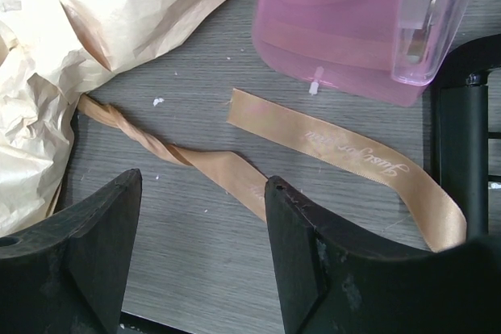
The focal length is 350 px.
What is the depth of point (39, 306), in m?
0.06
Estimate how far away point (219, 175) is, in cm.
26.3
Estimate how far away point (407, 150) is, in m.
0.23
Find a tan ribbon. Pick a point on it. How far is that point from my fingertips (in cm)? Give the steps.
Where the fingertips would meet: at (201, 181), depth ≈ 14.9 cm
Tan ribbon: at (283, 126), depth ≈ 25.2 cm
Ahead = object depth - fingertip depth = 25.2 - 14.9 = 10.3 cm
Right of the fingertips ≈ 5.7 cm
Down from the fingertips ≈ -2.8 cm
Straight-line distance = √(ahead² + right² + down²) = √(10.3² + 5.7² + (-2.8)²) = 12.1 cm
